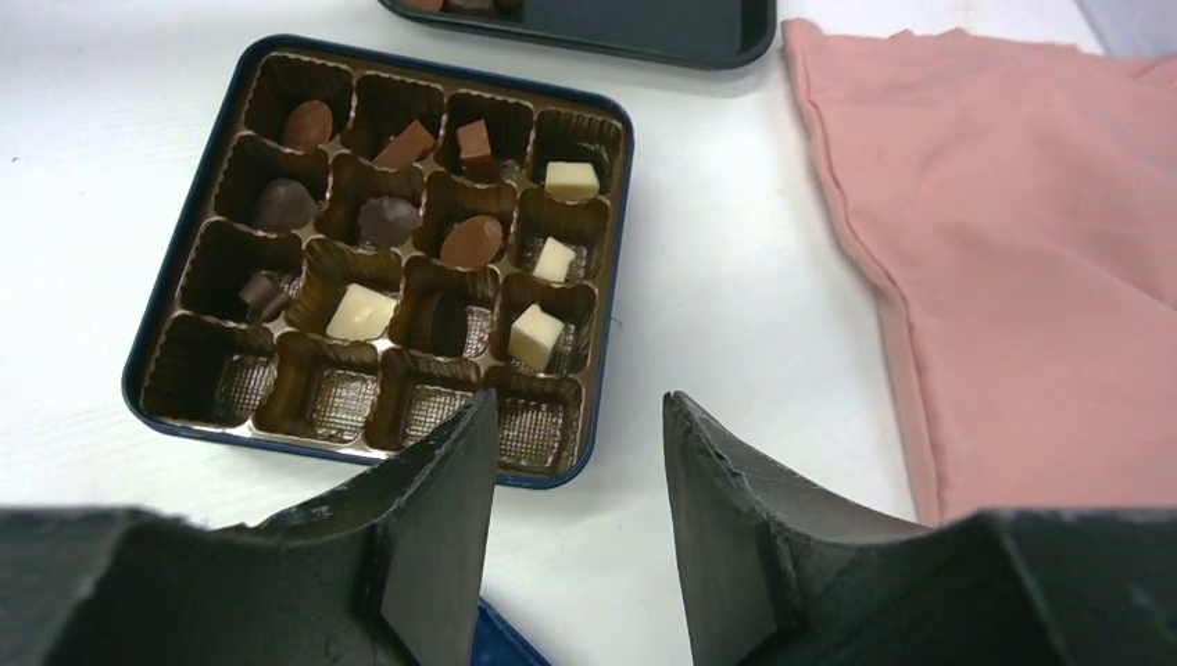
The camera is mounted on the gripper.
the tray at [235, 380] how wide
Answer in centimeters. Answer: 18.2 cm or so.
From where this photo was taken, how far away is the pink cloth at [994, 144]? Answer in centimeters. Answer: 33.8 cm or so.
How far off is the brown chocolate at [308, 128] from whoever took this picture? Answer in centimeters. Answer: Around 30.0 cm.
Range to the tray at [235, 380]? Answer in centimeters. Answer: I'd estimate 27.6 cm.
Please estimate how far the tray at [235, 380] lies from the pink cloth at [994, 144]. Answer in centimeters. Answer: Approximately 42.0 cm.
